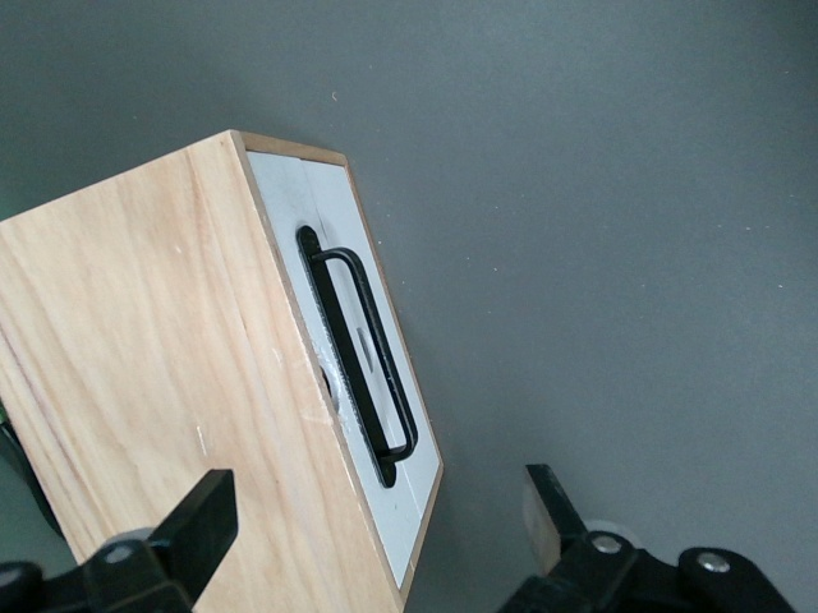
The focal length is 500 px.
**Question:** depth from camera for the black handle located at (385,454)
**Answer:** 37.5 centimeters

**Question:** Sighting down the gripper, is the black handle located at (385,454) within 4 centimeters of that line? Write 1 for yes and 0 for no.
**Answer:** 0

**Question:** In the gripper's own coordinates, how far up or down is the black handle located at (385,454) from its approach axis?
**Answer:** 6.4 centimeters down

